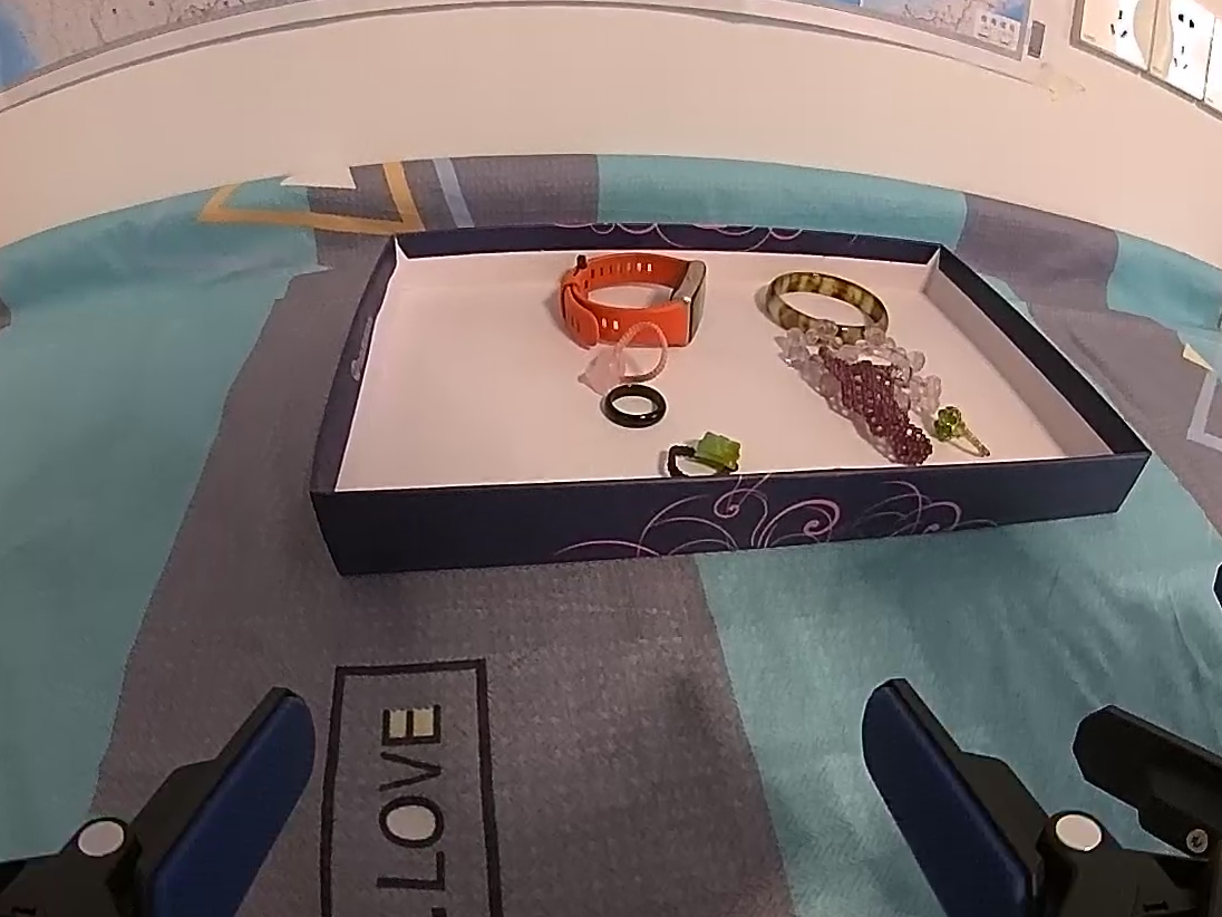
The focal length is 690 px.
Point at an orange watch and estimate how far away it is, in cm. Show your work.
Pixel: (594, 325)
Edge pixels: (559, 300), (702, 300)
Size in the image = 702 - 559 = 143 px
Physical size ≈ 5.9 cm
Distance from the camera = focal length * physical size / size in the image = 690 * 5.9 / 143 = 28.5 cm
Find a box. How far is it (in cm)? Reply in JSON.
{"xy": [465, 446], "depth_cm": 23.1}
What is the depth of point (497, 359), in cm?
27.2
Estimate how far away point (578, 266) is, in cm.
30.0
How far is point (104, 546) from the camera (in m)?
0.192
